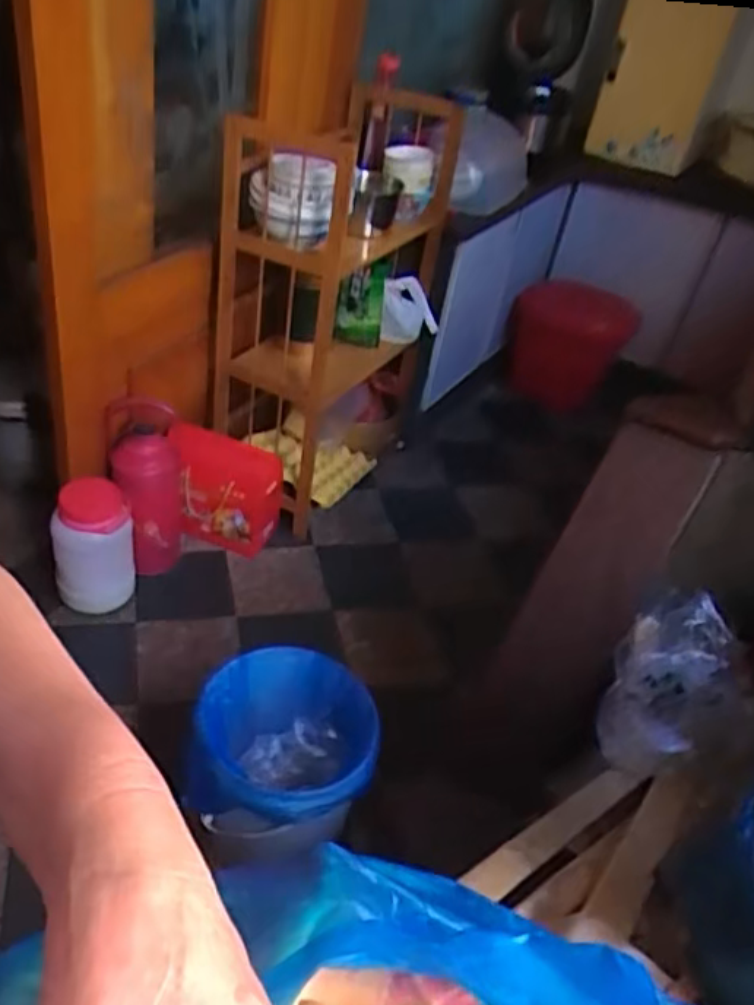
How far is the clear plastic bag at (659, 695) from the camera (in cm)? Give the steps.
Edges: (668, 594), (667, 763)
Physical span: about 25.2 cm
Span in the image = sqrt((668 - 667)^2 + (763 - 594)^2) = 169 px
Focal length: about 820 px
Distance from the camera = focal length * physical span / span in the image = 820 * 25.2 / 169 = 122.3 cm
